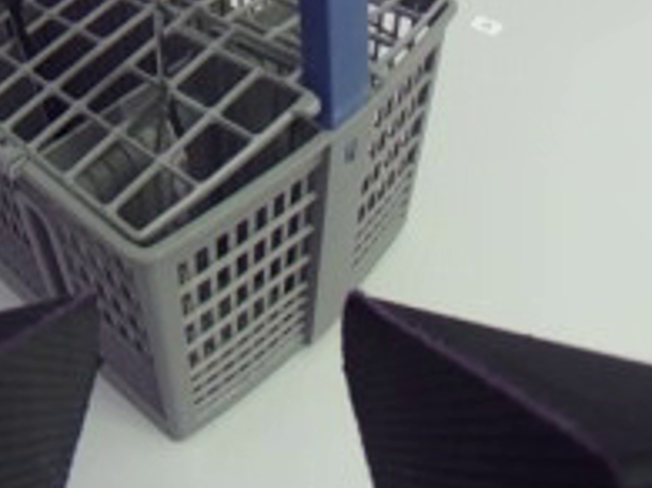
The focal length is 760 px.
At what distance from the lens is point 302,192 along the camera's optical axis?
0.716 feet

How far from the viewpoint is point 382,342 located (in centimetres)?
10.9

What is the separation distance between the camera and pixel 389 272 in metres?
0.327

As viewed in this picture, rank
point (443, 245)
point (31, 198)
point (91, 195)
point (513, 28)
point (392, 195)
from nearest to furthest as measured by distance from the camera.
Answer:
point (91, 195), point (31, 198), point (392, 195), point (443, 245), point (513, 28)

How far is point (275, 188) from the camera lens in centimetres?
20.4

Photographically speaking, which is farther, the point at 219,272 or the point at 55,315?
the point at 219,272

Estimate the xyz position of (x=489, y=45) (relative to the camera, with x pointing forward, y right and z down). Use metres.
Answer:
(0.436, 0.100, -0.116)

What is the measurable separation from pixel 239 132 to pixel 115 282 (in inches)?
2.14

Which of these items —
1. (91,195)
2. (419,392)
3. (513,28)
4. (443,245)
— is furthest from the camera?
(513,28)

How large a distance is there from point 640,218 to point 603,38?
0.151 meters

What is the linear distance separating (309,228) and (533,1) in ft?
1.028

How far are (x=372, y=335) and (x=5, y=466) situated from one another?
0.180 feet

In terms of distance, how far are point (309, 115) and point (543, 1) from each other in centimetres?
32.9

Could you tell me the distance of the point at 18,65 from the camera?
21.7 cm

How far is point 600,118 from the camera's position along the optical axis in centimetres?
39.8

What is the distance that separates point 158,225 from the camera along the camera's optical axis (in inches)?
7.31

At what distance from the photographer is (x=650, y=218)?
0.353 meters

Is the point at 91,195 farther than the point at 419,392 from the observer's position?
Yes

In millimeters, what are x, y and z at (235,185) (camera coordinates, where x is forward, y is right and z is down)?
(199, -24, -15)

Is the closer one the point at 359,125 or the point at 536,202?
the point at 359,125

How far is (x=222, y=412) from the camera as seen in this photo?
280 mm

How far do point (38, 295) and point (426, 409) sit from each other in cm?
22.3

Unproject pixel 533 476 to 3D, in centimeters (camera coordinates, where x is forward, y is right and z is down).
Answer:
(6.7, 1.9, 2.2)
